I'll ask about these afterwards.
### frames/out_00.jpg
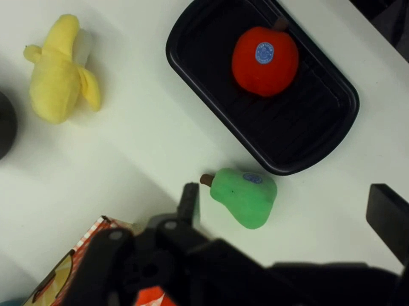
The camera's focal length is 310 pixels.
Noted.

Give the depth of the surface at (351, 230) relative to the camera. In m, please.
0.416 m
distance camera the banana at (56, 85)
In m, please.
0.371 m
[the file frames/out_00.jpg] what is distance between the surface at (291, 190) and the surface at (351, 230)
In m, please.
0.099 m
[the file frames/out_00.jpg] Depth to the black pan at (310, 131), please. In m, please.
0.412 m
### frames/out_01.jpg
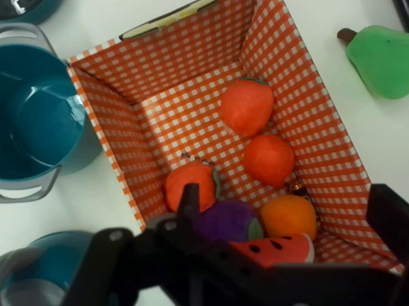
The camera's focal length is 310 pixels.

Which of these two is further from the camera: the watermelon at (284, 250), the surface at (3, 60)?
the surface at (3, 60)
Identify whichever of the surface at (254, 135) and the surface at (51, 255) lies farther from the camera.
the surface at (254, 135)
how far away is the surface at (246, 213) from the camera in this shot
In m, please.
0.274 m
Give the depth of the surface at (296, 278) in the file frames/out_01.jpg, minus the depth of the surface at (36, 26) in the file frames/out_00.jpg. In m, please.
-0.346 m
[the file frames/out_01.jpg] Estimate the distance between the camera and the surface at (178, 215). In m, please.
0.124 m
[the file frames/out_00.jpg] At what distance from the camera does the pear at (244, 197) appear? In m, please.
0.363 m
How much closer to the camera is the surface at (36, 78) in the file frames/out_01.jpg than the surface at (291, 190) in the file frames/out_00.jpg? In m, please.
0.096 m
